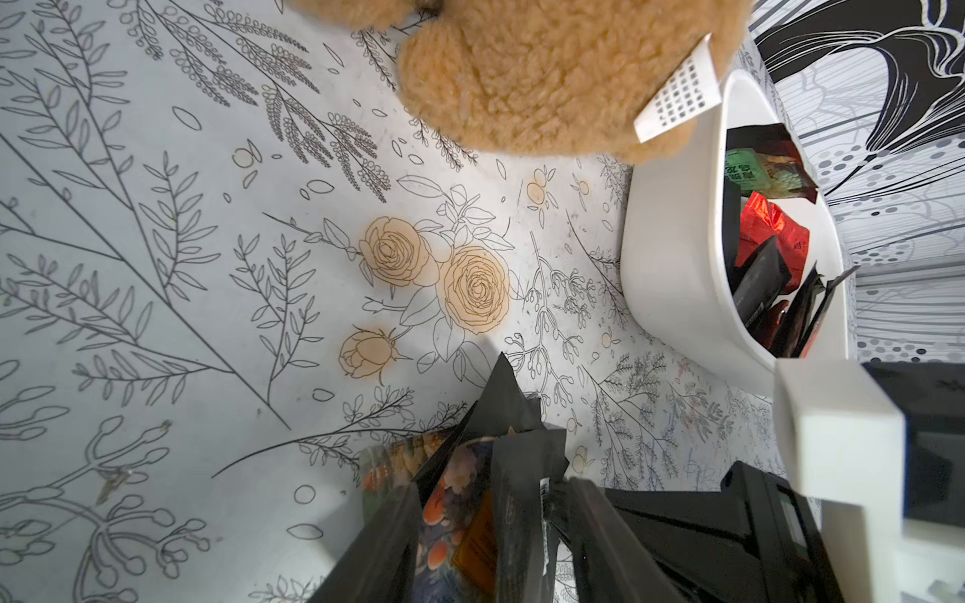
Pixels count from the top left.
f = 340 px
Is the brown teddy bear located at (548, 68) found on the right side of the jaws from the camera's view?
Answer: Yes
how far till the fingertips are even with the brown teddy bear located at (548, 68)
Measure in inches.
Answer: 2.7 in forward.
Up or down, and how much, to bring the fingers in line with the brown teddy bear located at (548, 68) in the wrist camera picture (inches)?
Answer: 4.0 in up.
